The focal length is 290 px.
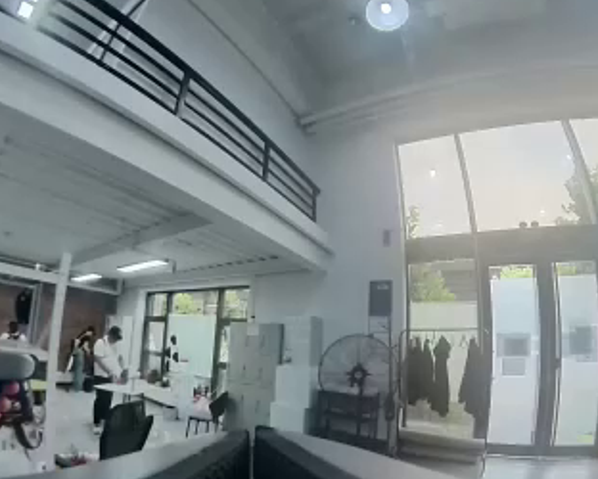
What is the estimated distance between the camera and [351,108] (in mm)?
7917

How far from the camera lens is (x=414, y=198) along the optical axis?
24.873ft

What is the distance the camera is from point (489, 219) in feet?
21.689

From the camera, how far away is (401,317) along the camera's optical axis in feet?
20.808

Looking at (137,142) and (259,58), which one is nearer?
(137,142)

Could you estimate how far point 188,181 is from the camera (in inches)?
148.14

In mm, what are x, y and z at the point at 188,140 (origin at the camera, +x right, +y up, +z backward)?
(-1435, 1359, -3673)

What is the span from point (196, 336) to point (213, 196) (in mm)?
6910

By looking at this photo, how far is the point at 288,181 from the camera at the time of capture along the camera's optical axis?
724.1 centimetres

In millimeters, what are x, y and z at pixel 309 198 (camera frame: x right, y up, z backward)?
(294, 1122, -8000)

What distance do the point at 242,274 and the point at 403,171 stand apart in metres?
5.445

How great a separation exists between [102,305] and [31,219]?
217.95 inches

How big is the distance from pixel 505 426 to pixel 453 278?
3491 mm

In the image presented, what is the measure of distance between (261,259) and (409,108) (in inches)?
232.16

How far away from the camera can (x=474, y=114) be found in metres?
7.097

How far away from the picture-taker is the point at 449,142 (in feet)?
25.103

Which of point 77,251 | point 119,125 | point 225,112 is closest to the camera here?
point 119,125

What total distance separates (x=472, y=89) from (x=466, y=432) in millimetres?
8169

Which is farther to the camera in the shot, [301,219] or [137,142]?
[301,219]

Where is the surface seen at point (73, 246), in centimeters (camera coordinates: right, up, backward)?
(-648.6, -2.6, -694.0)

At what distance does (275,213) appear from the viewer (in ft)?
17.821

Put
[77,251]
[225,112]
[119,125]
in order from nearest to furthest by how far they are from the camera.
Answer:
1. [119,125]
2. [225,112]
3. [77,251]

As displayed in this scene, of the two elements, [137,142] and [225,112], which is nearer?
[137,142]
